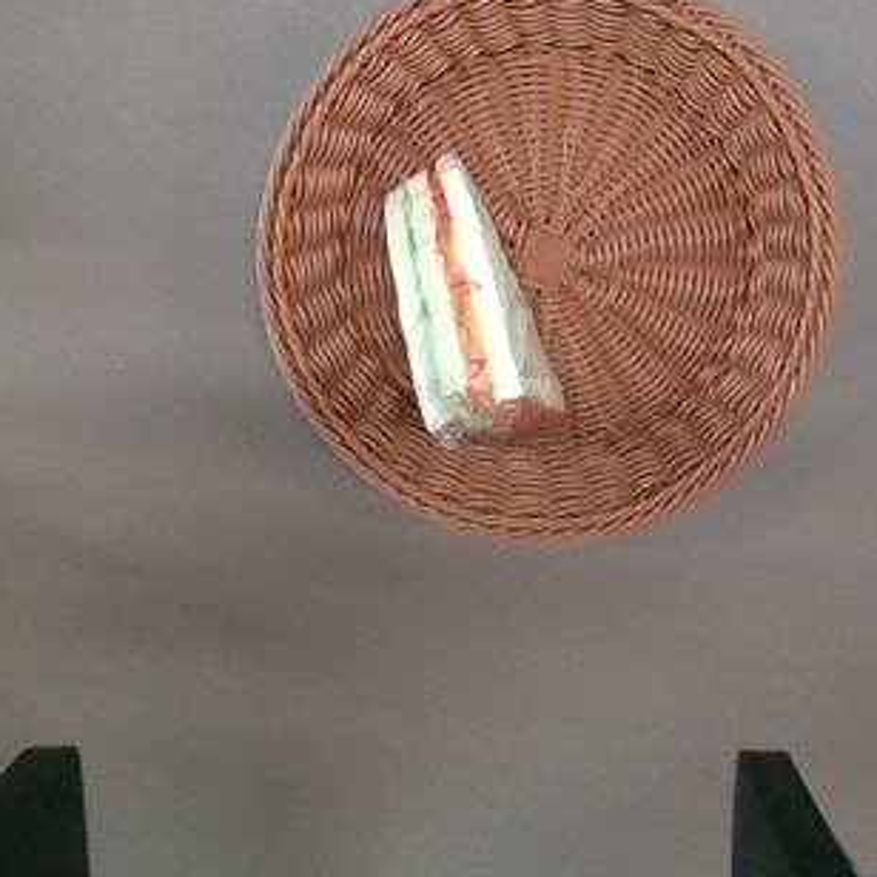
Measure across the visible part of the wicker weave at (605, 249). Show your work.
Actual size ≈ 29.0 cm
Endpoints: (260, 249), (838, 249)
Apparent size = 838 - 260 = 578 px
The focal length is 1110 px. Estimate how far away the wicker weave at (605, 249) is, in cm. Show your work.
Distance = focal length * actual size / apparent size = 1110 * 29.0 / 578 = 55.7 cm
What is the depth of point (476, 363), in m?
0.505
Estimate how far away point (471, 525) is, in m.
0.587
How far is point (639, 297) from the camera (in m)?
0.598
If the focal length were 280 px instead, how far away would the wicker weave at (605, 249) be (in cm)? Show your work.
Distance = focal length * actual size / apparent size = 280 * 29.0 / 578 = 14.0 cm
